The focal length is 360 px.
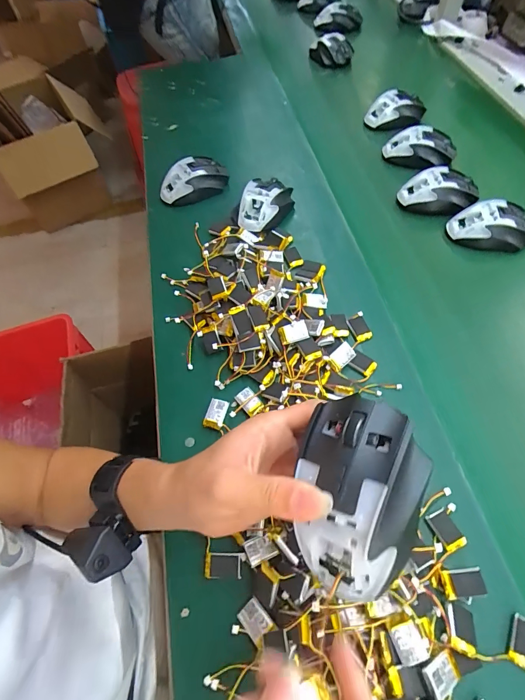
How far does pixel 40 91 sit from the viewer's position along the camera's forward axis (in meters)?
1.905

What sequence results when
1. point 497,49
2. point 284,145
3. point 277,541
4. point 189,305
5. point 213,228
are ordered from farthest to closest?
point 497,49 > point 284,145 > point 213,228 > point 189,305 > point 277,541

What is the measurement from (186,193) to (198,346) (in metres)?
0.294

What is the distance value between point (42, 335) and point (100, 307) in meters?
0.342

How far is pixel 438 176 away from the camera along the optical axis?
53.9 cm

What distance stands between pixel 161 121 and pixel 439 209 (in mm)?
584

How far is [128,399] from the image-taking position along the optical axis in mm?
1002

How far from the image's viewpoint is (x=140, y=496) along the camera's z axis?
0.268m

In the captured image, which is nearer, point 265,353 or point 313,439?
point 313,439

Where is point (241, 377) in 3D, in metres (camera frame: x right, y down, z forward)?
(-0.025, 0.032, 0.419)

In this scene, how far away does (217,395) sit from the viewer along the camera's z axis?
40.8 cm

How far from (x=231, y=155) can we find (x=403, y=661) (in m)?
0.756

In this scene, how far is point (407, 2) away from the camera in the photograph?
918 mm

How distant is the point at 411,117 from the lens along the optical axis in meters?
0.677

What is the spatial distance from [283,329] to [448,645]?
0.307 meters

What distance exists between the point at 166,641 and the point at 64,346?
972 millimetres

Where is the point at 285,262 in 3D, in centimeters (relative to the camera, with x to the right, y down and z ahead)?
(3.2, -12.3, 50.3)

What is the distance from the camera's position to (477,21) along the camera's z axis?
0.832 metres

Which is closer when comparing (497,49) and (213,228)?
(213,228)

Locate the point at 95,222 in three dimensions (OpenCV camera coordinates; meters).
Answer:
(-0.821, -0.625, 1.762)

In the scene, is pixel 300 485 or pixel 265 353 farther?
pixel 265 353

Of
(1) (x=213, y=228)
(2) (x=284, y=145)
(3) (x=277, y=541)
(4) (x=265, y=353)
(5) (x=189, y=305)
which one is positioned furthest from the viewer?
(2) (x=284, y=145)

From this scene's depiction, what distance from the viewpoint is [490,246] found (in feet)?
1.679
